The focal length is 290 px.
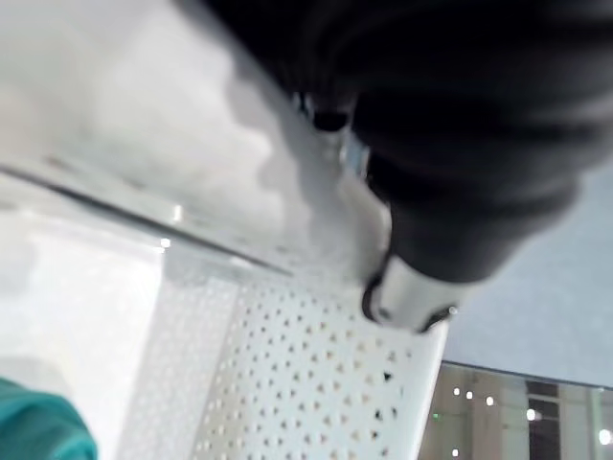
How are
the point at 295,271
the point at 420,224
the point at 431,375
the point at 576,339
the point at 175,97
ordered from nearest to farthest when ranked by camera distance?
the point at 175,97, the point at 420,224, the point at 295,271, the point at 431,375, the point at 576,339

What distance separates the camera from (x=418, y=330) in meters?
0.093

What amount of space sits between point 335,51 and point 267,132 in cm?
1.8

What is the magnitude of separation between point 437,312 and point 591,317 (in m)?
0.786

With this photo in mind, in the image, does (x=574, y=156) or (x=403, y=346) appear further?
(x=403, y=346)

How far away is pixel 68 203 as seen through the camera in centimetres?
13.4

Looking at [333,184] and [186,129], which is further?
[333,184]

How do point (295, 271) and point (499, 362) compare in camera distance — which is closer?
point (295, 271)

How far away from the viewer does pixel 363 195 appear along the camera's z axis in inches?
3.14

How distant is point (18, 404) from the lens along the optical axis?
0.103m

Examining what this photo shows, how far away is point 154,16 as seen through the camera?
35 millimetres

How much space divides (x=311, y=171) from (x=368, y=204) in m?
0.025

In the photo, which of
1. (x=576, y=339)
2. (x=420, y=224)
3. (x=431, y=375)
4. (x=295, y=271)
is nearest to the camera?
(x=420, y=224)

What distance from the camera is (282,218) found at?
0.064m

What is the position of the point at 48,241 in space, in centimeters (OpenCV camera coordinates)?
(-12.1, 0.2, 13.3)

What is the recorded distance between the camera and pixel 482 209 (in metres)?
0.053

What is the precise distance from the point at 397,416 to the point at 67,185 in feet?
0.484

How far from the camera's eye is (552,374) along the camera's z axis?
622mm

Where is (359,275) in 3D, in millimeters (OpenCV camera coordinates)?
(15, 13, 95)

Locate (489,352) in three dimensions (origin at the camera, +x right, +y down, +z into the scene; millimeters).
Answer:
(412, 268, 674)

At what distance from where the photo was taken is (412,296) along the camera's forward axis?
8.0cm

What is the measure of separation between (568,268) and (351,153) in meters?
0.785

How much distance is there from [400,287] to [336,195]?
1.28 inches
